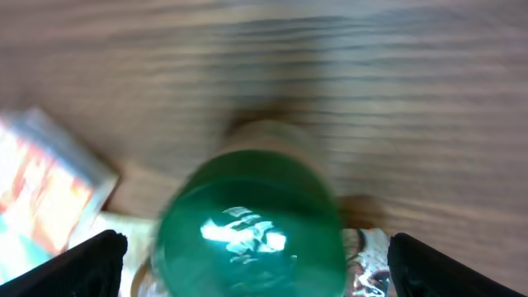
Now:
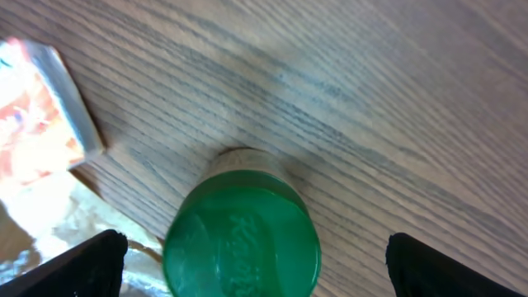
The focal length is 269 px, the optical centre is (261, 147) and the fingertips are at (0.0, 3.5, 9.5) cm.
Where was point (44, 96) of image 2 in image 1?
[33, 155]
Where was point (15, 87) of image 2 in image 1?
[9, 164]
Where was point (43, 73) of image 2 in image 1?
[24, 135]
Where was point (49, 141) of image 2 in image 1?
[57, 192]
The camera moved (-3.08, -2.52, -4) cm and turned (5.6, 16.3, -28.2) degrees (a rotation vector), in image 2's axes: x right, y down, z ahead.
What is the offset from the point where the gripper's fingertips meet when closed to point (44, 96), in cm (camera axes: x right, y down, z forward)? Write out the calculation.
Same point in image 1: (33, 155)
Lens distortion: small
Corrected for the turn = (33, 155) rotated by (-5.6, -16.3, 28.2) degrees = (-108, 18)
Shift in x = -108 - 44 = -152 px
Pixels from centre = -108 - 261 = -369 px
Depth = (focal length * move right - pixels from centre * move ahead) / shift = (269 * (-3.08) - (-369) * (-4)) / (-152) = (-828.52 - 1476) / (-152) = -2304.52 / (-152) = 15.2 cm
Right of the camera ≈ -12.5 cm
Down from the camera ≈ -2.9 cm
From the fingertips = (right, down, depth) - fingertips = (-12.5, -2.9, 15.2) - (0.0, 3.5, 9.5) = (-12.5, -6.4, 5.7) cm
Between the fingers? no
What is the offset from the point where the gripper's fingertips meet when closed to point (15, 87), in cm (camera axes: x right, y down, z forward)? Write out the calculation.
Same point in image 1: (9, 164)
Lens distortion: small
Corrected for the turn = (9, 164) rotated by (-5.6, -16.3, 28.2) degrees = (-156, 8)
Shift in x = -156 - 15 = -171 px
Pixels from centre = -156 - 261 = -417 px
Depth = (focal length * move right - pixels from centre * move ahead) / shift = (269 * (-3.08) - (-417) * (-4)) / (-171) = (-828.52 - 1668) / (-171) = -2496.52 / (-171) = 14.6 cm
Right of the camera ≈ -13.6 cm
Down from the camera ≈ -3.3 cm
From the fingertips = (right, down, depth) - fingertips = (-13.6, -3.3, 14.6) - (0.0, 3.5, 9.5) = (-13.6, -6.8, 5.1) cm
Between the fingers? no
